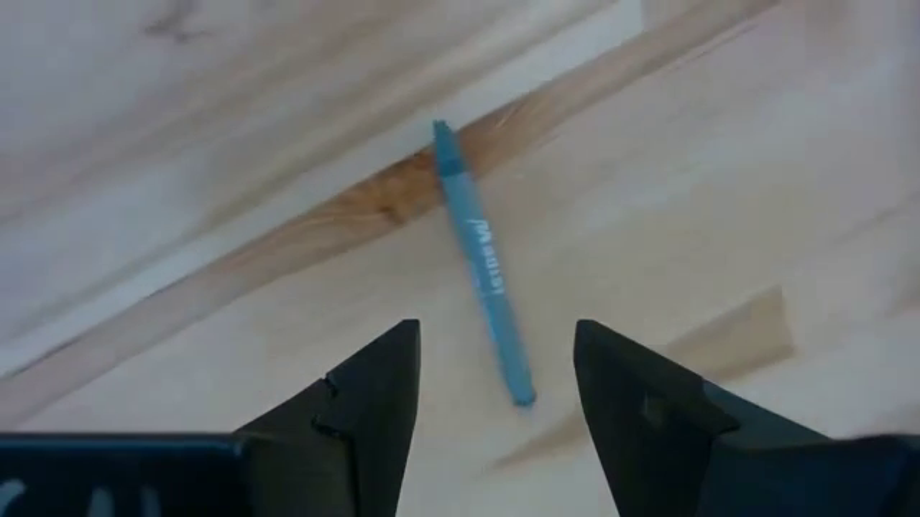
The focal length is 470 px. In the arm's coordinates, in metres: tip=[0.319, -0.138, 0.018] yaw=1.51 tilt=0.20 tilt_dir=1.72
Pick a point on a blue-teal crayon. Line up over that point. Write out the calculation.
Blue-teal crayon: at (480, 273)
Spot straight below the gripper: (477, 297)
Offset right in the image ≈ 0.001 m
Offset up in the image ≈ 0.008 m
Image right, in the arm's axes = (cos(yaw), sin(yaw)) = (cos(1.51), sin(1.51)) = (0.061, 0.998)
Image up, in the arm's axes = (-sin(yaw), cos(yaw)) = (-0.998, 0.061)
Move = offset right × image right + offset up × image up = 0.001 × (0.061, 0.998) + 0.008 × (-0.998, 0.061) = (-0.008, 0.001) m
Goal = tip + move = (0.319, -0.138) + (-0.008, 0.001) = (0.311, -0.137) m
Length of the move = √((-0.008)² + 0.001²) = 0.008 m
Already lined up (within 0.02 m)? 0.008 < 0.02, so yes
